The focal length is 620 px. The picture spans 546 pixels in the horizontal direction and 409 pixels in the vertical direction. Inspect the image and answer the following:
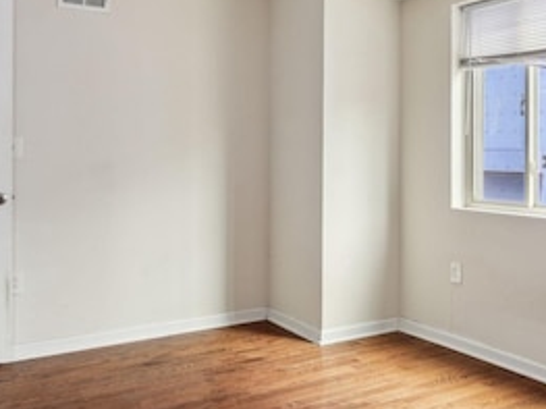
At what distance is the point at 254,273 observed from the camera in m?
4.49

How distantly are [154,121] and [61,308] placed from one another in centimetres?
127

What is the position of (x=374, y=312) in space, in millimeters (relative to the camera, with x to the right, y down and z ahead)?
(695, 718, 4175)

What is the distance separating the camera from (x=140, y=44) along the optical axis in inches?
156

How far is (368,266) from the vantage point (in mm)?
4126

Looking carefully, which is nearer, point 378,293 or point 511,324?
point 511,324

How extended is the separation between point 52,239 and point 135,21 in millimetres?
1439

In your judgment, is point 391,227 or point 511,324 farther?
point 391,227

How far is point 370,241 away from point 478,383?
119 centimetres

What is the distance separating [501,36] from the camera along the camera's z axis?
3.45 metres

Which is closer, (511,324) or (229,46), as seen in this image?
(511,324)

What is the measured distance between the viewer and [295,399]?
10.2ft

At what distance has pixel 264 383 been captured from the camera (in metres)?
3.33

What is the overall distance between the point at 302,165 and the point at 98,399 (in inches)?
73.0

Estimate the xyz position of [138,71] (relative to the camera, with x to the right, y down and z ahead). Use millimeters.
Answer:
(-848, -853, 3967)

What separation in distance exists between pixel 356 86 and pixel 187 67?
44.2 inches

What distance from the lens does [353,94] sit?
3.94 metres

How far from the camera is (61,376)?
3.48 meters

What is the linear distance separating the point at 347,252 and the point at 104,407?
1.73 m

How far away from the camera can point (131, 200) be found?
4012 mm

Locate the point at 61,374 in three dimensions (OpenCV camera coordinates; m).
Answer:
(-1.13, 0.91, 3.51)
